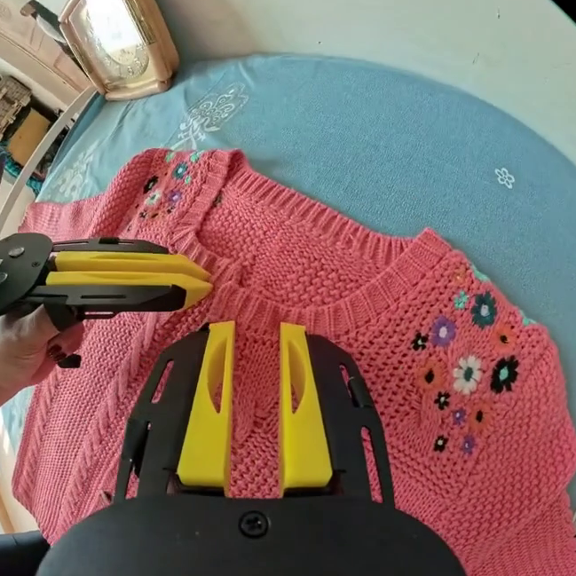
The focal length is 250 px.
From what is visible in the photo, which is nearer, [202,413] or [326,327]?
[202,413]

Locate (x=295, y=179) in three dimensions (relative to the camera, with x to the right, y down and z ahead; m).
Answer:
(0.009, -0.105, 0.233)

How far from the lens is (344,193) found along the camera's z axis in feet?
0.703

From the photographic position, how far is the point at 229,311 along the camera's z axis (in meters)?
0.192

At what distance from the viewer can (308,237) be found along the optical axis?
0.207 metres

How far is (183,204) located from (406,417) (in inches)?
11.17

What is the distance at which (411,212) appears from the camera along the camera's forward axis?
0.634 feet

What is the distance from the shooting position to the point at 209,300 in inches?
7.85

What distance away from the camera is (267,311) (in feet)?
0.621

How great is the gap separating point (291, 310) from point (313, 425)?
0.121 meters

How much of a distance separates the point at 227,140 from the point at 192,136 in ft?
0.245

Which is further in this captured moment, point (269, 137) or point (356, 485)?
point (269, 137)

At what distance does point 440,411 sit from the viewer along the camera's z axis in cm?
13.6

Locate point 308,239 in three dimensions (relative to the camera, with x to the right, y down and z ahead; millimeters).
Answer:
(17, -40, 206)

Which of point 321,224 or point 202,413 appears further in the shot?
point 321,224

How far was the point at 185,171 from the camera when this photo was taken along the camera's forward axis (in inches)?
10.38

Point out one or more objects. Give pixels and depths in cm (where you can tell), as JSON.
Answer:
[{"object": "blue bed cover", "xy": [376, 130], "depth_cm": 22.7}, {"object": "pink knitted sweater", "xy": [376, 361], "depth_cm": 15.9}, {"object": "big clock", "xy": [114, 33]}]
